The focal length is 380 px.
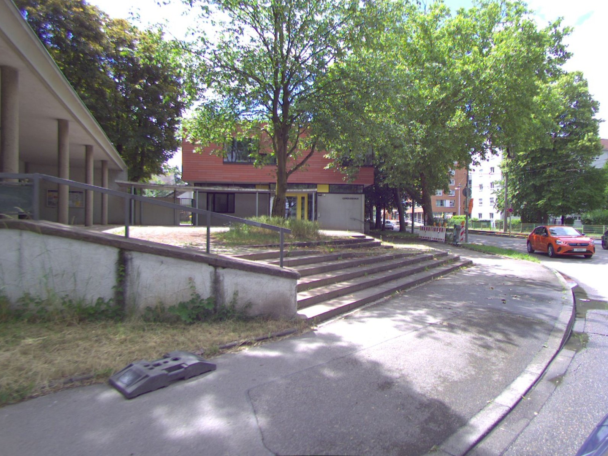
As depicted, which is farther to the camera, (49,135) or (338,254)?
(49,135)

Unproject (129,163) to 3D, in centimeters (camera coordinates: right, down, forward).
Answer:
(-1297, -465, 2867)

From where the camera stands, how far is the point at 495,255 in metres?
15.2

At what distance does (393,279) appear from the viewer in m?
7.81

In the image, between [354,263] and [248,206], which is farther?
[248,206]

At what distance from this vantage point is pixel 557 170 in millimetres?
43029

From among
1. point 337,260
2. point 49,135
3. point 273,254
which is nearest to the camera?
point 273,254

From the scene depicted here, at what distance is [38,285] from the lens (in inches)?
164

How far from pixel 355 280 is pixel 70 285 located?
174 inches

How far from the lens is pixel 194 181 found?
29795 mm

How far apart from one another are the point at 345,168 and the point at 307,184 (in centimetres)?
416

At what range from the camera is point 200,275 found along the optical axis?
15.2 feet

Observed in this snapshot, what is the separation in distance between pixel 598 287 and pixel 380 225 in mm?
39018

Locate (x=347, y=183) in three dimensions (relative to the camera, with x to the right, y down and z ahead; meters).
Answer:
(3.66, -3.53, 31.05)

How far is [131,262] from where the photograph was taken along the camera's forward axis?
4440 mm

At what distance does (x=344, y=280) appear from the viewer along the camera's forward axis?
22.9 ft

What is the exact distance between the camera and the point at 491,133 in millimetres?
23450

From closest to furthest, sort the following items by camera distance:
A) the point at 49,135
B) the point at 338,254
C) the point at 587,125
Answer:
1. the point at 338,254
2. the point at 49,135
3. the point at 587,125

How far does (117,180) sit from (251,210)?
32.3 feet

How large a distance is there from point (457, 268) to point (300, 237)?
15.2ft

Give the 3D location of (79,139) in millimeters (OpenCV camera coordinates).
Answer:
(-9371, -3588, 16179)

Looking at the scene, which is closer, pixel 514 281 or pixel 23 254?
pixel 23 254

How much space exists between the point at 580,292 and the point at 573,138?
42.9 meters
